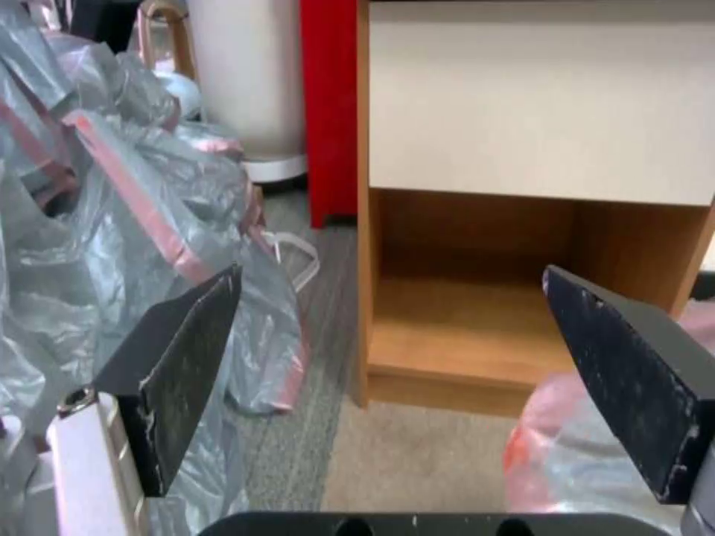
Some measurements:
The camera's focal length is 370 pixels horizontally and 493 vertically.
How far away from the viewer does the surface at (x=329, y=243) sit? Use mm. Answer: It's 899 mm away.
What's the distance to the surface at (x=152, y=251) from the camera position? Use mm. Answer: Somewhere near 502 mm.
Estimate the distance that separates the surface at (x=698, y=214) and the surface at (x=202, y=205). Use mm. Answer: ~724 mm
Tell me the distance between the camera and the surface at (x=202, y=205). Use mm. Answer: Its depth is about 687 mm.
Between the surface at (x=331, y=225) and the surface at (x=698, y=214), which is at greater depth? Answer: The surface at (x=331, y=225) is further away.
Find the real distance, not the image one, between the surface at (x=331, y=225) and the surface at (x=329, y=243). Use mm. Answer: They're about 70 mm apart.
